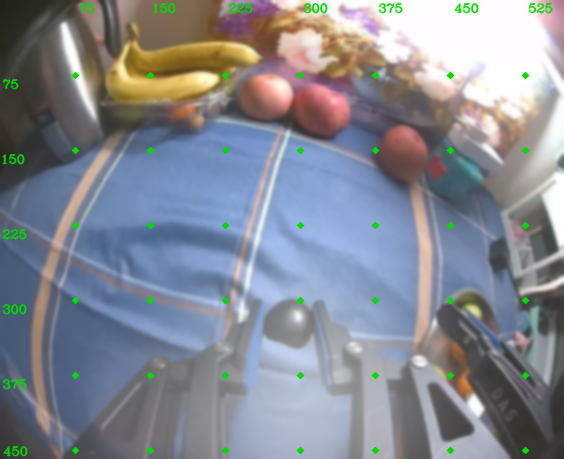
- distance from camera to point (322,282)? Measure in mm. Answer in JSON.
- {"result_mm": 200}
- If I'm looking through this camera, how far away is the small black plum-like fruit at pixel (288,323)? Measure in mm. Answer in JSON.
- {"result_mm": 108}
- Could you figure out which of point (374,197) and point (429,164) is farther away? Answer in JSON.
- {"result": "point (429,164)"}
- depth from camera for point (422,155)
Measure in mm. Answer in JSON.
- {"result_mm": 231}
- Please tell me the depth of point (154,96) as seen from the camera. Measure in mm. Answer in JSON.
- {"result_mm": 168}
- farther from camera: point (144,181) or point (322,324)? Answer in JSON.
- {"result": "point (144,181)"}
